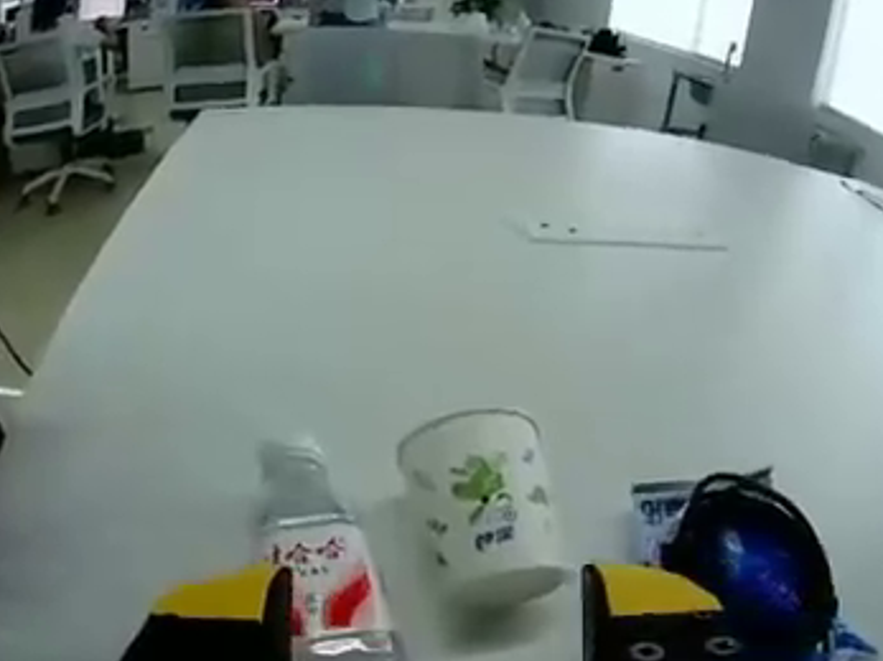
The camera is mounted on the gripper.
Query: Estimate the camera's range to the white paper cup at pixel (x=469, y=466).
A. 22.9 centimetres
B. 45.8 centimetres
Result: A. 22.9 centimetres
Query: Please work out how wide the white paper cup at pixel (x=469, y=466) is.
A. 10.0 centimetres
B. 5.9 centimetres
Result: B. 5.9 centimetres
